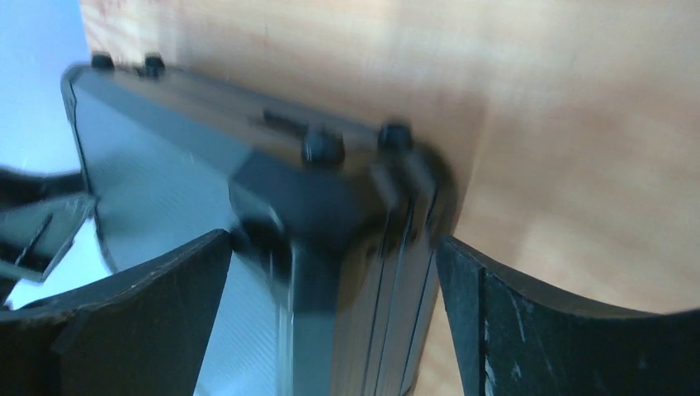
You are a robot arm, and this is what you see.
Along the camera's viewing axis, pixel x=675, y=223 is 12.5cm out.
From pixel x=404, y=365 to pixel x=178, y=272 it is 15.7cm.
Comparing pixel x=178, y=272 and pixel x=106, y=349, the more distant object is pixel x=178, y=272.
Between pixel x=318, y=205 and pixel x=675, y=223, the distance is 12.7cm.
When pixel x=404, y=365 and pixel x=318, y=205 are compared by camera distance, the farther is pixel x=404, y=365.
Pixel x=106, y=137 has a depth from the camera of 24.2cm.
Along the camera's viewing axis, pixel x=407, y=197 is 13.3cm out.
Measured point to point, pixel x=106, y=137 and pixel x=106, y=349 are 21.6cm apart.
